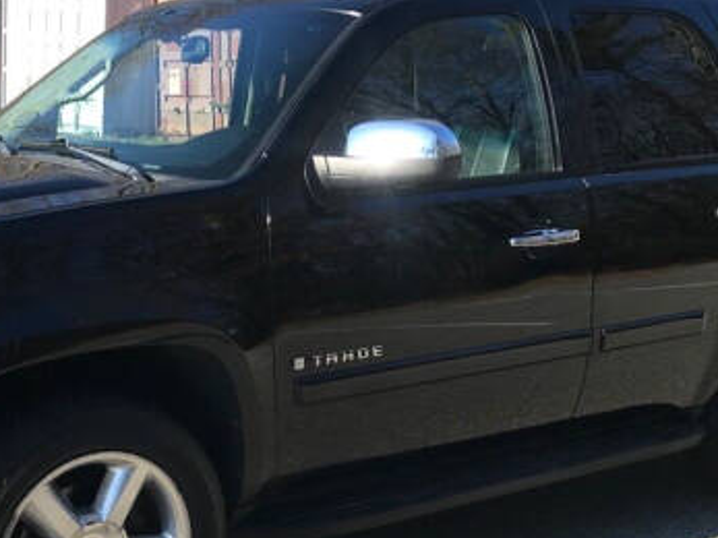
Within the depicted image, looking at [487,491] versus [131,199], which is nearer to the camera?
[131,199]

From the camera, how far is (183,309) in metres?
3.60

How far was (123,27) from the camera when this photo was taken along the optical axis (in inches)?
202

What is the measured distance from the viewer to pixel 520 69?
15.3 feet

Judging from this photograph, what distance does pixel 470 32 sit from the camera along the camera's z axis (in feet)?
15.0

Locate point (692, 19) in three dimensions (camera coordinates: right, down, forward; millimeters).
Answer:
(1172, -877, 5275)

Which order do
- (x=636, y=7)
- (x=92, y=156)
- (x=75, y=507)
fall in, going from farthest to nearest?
(x=636, y=7) > (x=92, y=156) > (x=75, y=507)

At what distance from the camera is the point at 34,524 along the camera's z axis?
343 cm

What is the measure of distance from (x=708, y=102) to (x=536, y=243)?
1.13 meters

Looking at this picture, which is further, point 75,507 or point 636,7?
point 636,7

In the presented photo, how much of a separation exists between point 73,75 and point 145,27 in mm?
299

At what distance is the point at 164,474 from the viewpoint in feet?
11.8

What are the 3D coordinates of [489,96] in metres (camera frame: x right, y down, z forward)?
(0.40, -0.54, 4.58)

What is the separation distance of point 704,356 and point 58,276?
2.58m

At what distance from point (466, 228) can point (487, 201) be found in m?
0.13

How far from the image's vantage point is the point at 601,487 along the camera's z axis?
5.67 m

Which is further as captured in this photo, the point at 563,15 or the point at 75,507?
the point at 563,15

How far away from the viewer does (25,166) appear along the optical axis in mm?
4101

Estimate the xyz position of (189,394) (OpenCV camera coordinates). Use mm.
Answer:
(-454, 335, 3801)

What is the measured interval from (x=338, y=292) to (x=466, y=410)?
657 millimetres

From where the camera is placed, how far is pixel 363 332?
4.01 metres

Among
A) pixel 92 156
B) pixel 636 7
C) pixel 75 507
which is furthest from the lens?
pixel 636 7

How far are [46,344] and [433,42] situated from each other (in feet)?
5.55
